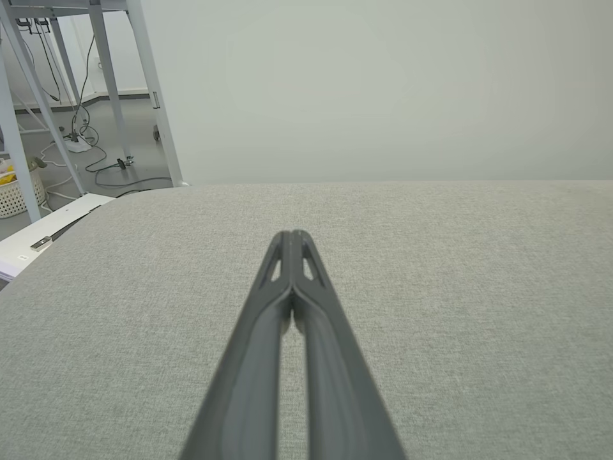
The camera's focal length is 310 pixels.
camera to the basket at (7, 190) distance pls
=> 106.8 centimetres.
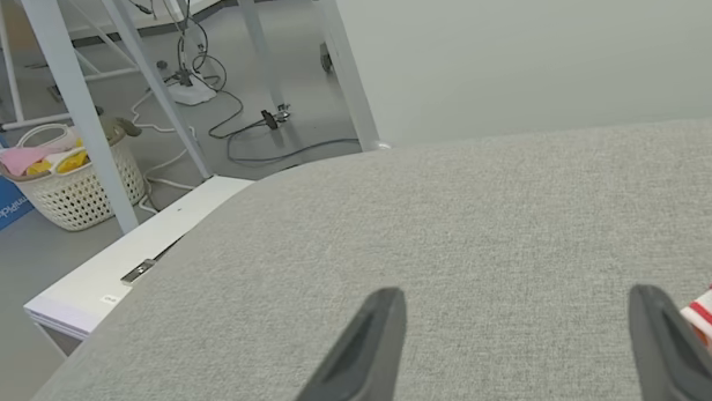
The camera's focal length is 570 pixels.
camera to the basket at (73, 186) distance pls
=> 141.5 centimetres.
